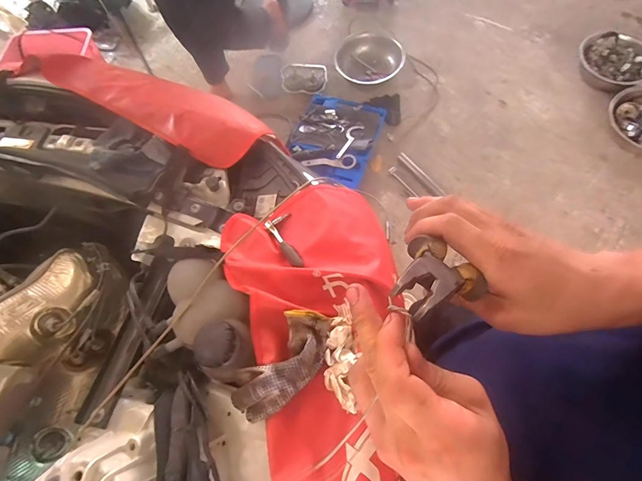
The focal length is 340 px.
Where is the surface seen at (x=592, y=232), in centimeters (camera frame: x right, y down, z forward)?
(123.6, -3.7, 156.4)

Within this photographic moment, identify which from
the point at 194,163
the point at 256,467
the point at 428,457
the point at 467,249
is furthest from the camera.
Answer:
the point at 194,163

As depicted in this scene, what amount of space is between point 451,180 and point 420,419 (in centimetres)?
164.0

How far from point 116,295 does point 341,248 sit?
1.544 ft

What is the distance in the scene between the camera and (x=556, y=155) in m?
1.755

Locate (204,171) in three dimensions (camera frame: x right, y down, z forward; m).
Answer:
(-0.246, -0.146, 0.725)

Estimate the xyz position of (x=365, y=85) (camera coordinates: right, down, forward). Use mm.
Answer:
(239, -840, 1861)

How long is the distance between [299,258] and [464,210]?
35.3 centimetres

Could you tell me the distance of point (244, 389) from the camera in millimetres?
472

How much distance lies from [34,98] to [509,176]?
1.789 meters

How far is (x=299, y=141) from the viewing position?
1725mm

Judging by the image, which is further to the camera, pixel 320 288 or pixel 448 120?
pixel 448 120

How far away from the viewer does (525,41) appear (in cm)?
209.3

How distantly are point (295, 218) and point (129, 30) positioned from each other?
2.373 meters

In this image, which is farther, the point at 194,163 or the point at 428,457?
the point at 194,163

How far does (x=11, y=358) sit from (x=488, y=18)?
9.031 ft

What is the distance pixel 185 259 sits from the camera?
0.617 metres

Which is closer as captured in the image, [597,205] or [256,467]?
[256,467]

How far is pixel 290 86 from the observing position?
1.873 metres

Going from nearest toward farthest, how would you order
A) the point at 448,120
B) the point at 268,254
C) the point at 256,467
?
the point at 256,467
the point at 268,254
the point at 448,120

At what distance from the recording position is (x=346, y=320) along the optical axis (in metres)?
0.524

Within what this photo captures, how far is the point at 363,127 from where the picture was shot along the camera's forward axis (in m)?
1.773

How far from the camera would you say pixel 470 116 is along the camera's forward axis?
186.7 cm
